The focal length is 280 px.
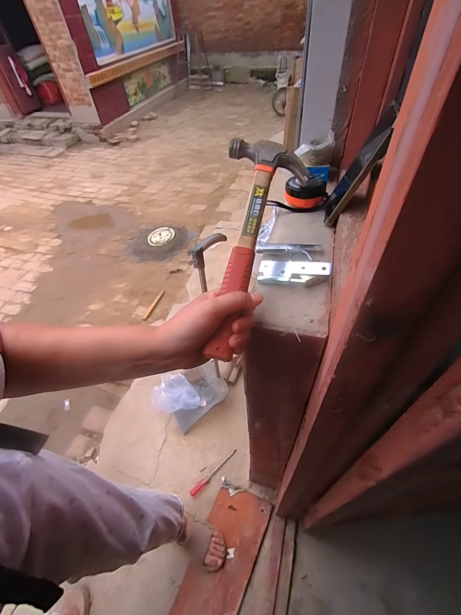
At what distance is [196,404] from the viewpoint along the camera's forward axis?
1308 millimetres

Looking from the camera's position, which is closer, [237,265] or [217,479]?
[237,265]

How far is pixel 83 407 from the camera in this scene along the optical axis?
5.849 ft

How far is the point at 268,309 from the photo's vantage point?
35.5 centimetres

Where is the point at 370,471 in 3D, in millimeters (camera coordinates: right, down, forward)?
(178, 208, 359)

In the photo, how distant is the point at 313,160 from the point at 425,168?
1.584 feet

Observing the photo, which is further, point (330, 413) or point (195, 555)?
point (195, 555)

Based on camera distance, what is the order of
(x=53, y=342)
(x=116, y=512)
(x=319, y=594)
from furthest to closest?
(x=319, y=594) > (x=116, y=512) > (x=53, y=342)

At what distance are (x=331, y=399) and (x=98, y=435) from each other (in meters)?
1.655

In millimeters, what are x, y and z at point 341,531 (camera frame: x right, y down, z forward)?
(392, 791, 999)

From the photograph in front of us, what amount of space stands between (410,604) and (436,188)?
1.341m

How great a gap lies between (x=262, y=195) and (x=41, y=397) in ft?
6.833

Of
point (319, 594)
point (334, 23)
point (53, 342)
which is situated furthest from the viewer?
point (319, 594)

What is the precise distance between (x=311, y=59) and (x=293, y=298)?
43.0 centimetres

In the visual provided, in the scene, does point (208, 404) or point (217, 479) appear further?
point (208, 404)

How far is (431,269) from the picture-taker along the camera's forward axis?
14.8cm

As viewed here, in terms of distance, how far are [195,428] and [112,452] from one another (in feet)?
1.257

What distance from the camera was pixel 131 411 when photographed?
1.416 meters

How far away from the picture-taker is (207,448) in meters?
1.224

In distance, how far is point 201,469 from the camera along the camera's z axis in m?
1.171

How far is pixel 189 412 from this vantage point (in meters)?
1.297

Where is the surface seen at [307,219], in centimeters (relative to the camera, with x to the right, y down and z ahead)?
(13.3, -15.1, 48.5)

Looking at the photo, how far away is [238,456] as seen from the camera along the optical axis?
1.185 meters
